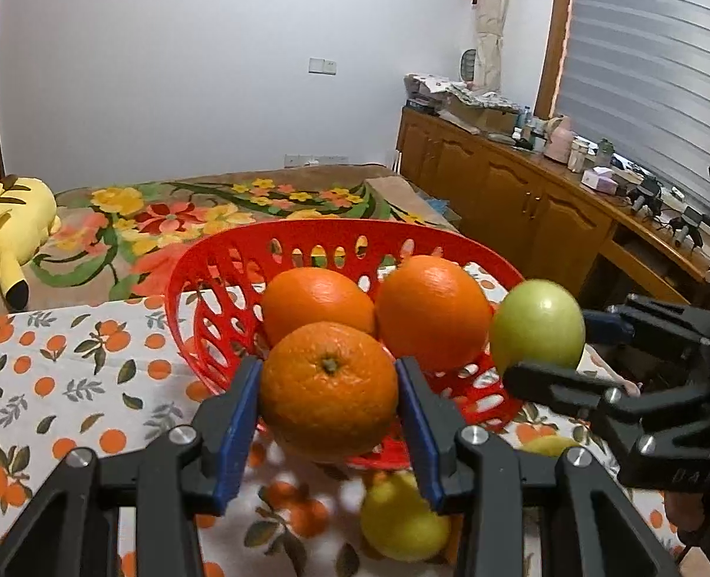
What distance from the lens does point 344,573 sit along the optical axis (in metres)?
0.16

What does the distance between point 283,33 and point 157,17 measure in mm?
707

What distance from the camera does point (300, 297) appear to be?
24.8 cm

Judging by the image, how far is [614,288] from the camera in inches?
55.81

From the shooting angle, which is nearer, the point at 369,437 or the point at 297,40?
the point at 369,437

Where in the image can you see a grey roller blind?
(675, 58)

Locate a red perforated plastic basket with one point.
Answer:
(217, 305)

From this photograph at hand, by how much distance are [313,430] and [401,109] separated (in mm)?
2462

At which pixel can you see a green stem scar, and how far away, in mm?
(330, 365), 101 mm

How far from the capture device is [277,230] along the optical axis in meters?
0.30

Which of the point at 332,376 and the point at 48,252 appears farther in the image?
the point at 48,252

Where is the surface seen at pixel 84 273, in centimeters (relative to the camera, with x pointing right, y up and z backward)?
(-65.4, 3.0, -70.0)

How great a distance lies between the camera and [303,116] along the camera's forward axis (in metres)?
1.98

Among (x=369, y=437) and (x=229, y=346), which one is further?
(x=229, y=346)

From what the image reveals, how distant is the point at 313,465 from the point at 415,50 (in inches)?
95.73

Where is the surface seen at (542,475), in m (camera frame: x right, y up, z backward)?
(0.045, -0.045, -0.069)

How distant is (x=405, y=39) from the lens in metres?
1.88

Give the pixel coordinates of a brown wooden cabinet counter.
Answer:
(528, 197)

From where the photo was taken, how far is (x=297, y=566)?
6.46 inches

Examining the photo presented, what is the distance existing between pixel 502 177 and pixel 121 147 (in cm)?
201.7

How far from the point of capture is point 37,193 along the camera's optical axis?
0.69m
